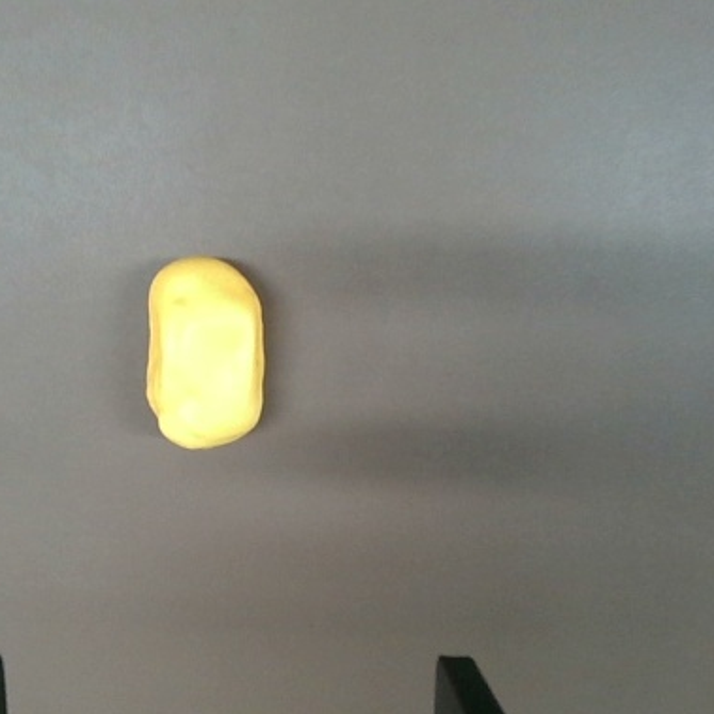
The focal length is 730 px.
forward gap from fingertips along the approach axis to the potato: 16.0 centimeters
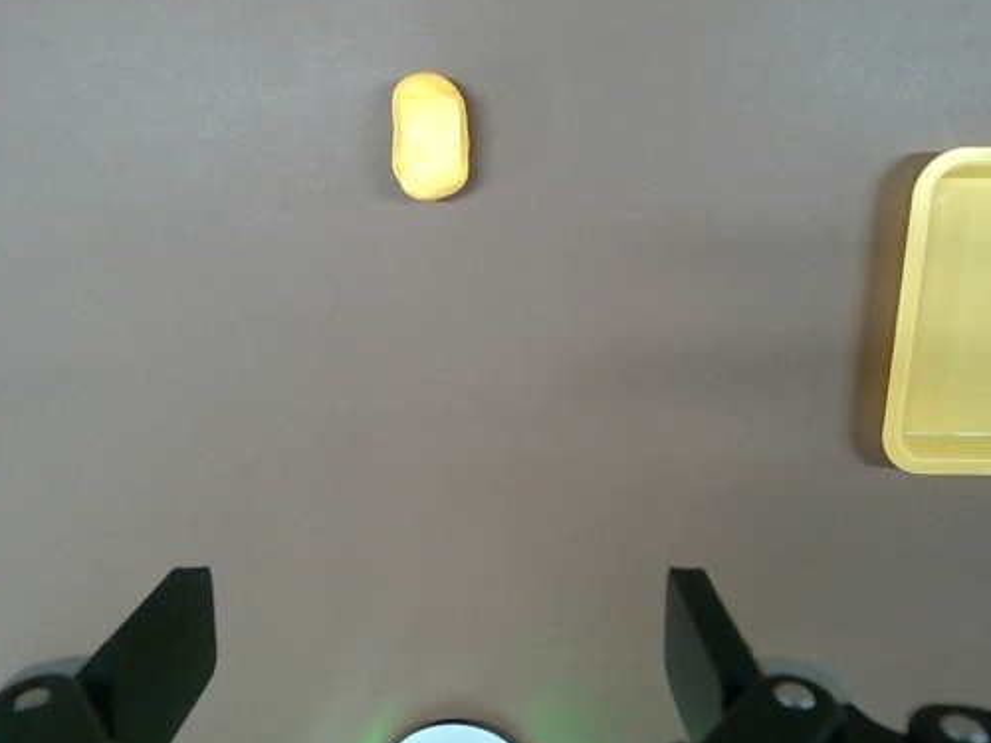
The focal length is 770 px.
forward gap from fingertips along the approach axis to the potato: 39.8 centimeters
